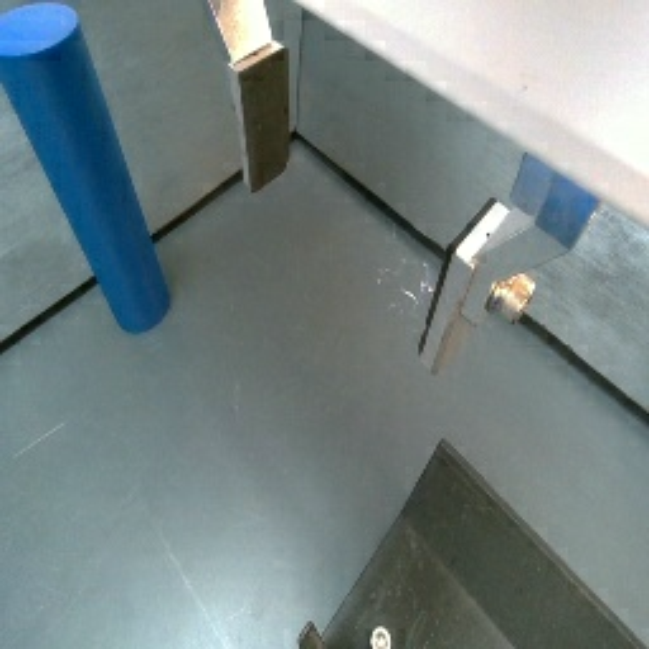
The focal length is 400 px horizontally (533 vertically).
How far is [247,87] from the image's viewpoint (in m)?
0.127

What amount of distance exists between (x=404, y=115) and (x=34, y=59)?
0.258 meters

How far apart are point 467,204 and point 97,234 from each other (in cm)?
25.7

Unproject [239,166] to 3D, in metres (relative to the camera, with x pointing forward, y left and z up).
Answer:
(0.362, 0.070, 0.111)

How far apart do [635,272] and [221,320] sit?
10.84 inches

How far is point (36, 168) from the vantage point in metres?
0.280

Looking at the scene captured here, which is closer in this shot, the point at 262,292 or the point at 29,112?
the point at 29,112

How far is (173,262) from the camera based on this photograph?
12.58 inches

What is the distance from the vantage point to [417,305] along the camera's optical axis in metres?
0.300

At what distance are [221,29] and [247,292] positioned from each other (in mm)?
190

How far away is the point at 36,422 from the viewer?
253 mm

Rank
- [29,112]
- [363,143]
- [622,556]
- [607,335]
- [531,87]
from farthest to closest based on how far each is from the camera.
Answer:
[363,143], [607,335], [622,556], [29,112], [531,87]

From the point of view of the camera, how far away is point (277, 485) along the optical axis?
0.236 m

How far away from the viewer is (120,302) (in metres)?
0.265

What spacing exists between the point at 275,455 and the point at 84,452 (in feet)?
0.388

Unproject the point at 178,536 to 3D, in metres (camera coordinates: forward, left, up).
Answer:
(0.222, 0.078, -0.088)

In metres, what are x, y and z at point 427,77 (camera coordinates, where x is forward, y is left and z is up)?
(0.074, -0.021, 0.035)

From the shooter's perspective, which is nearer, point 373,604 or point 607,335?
point 373,604

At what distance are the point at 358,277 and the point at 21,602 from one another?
25.6 centimetres

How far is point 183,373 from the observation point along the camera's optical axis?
271 mm

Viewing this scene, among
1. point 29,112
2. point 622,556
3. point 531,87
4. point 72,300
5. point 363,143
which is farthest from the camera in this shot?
point 363,143

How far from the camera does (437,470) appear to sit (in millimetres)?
209

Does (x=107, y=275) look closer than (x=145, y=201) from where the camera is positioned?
Yes
